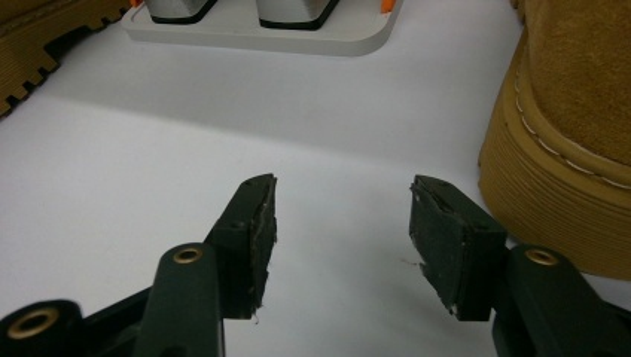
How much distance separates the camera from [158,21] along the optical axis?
0.888ft

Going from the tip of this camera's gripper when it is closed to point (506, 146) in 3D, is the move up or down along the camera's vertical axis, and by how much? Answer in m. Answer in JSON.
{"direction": "up", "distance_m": 0.020}

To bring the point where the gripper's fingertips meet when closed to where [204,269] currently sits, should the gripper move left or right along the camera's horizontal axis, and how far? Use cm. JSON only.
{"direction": "left", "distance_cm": 3.1}

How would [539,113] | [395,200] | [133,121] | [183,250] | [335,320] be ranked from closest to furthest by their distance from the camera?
[183,250] < [539,113] < [335,320] < [395,200] < [133,121]

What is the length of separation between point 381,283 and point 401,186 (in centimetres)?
4.7

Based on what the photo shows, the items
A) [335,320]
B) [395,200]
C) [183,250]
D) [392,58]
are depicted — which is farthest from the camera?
[392,58]

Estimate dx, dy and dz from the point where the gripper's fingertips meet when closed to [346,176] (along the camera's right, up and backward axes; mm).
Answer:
(7, 10, -54)

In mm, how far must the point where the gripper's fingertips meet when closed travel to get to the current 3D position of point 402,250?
47

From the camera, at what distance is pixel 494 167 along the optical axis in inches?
4.98

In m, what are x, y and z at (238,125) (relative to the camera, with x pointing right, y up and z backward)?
(-0.047, 0.034, -0.202)

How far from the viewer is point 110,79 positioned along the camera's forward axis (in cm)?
26.0

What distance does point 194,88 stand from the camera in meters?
0.23

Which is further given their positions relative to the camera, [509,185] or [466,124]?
[466,124]

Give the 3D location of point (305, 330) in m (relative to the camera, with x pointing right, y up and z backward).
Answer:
(-0.003, -0.062, -0.132)

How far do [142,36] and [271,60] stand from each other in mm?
133

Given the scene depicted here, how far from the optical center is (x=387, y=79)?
196 millimetres

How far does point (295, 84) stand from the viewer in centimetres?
21.1

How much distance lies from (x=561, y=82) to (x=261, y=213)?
0.308 feet

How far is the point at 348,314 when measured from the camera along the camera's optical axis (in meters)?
0.13

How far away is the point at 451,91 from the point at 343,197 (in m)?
0.09

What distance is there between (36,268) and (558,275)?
0.23m

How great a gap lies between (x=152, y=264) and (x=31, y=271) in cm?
7.5

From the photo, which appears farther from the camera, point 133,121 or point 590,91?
point 133,121

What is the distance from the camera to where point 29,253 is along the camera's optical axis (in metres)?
0.18

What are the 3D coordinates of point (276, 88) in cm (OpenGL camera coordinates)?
(-2.5, 6.0, -21.3)

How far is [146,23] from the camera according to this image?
0.28 m
